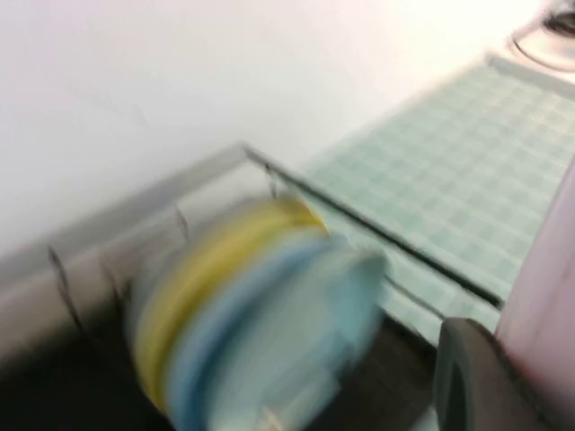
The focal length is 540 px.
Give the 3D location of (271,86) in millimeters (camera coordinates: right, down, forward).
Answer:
(-19, -145, 589)

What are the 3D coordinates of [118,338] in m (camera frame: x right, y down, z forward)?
(-0.161, 0.111, 0.517)

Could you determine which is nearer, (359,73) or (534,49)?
(359,73)

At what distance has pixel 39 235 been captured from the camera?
17.57 inches

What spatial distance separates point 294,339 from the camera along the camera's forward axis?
41.0 cm

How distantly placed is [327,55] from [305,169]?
0.517 feet

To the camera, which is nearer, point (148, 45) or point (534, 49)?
point (148, 45)

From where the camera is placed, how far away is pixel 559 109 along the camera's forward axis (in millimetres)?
924

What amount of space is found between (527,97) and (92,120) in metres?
0.778

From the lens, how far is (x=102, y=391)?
1.560ft

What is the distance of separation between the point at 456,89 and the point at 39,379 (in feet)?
2.593

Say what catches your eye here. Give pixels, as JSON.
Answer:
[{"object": "pink plate", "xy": [548, 296]}]

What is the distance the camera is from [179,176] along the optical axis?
21.57 inches

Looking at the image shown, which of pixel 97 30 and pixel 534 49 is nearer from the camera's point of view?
pixel 97 30

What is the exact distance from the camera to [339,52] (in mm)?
655

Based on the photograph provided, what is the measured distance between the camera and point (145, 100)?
46.9cm

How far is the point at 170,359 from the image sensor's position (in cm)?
36.4

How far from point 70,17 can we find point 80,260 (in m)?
0.215
